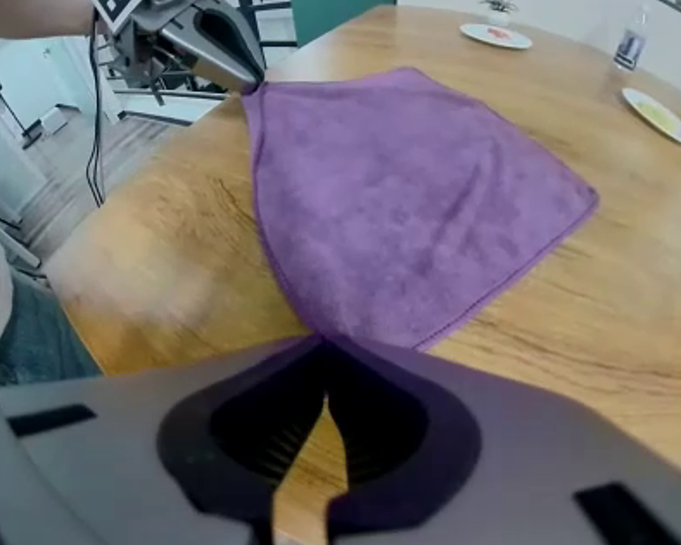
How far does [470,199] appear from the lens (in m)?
0.182

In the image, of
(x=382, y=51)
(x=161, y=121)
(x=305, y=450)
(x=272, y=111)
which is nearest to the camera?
(x=305, y=450)

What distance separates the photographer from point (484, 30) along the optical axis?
367 millimetres

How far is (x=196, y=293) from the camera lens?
0.167m

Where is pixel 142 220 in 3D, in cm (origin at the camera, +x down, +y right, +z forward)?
(-3.9, -18.1, 20.0)

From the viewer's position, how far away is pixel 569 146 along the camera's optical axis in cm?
20.4

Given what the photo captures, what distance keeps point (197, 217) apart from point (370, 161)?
6.08 inches

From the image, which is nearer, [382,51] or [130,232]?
[130,232]

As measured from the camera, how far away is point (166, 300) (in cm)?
16.6

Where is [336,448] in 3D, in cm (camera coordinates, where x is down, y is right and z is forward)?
(9.0, -0.2, 12.6)

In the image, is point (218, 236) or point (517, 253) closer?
point (517, 253)

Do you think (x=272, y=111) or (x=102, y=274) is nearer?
(x=102, y=274)

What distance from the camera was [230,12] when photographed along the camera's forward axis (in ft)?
0.550

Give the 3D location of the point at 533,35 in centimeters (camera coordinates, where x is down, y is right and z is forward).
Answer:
(-53.8, 48.9, 37.9)

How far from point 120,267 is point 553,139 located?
17.25 inches

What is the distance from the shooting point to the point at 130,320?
0.160 metres

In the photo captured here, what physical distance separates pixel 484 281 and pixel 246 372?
0.142m

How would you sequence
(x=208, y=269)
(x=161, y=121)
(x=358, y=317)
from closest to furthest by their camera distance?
(x=358, y=317) → (x=208, y=269) → (x=161, y=121)

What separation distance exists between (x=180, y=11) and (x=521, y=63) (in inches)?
19.95

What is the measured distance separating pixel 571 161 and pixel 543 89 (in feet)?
0.575

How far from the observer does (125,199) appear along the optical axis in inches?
8.45

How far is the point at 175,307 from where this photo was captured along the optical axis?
0.537 ft

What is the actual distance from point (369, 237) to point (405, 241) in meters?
0.024
